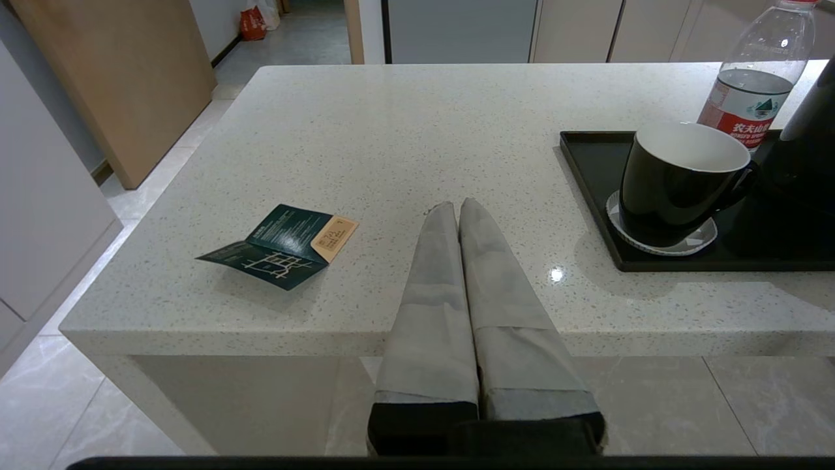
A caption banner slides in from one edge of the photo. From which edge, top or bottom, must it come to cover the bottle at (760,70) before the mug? top
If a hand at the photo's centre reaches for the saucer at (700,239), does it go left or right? right
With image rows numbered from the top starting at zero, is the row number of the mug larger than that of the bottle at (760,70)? yes
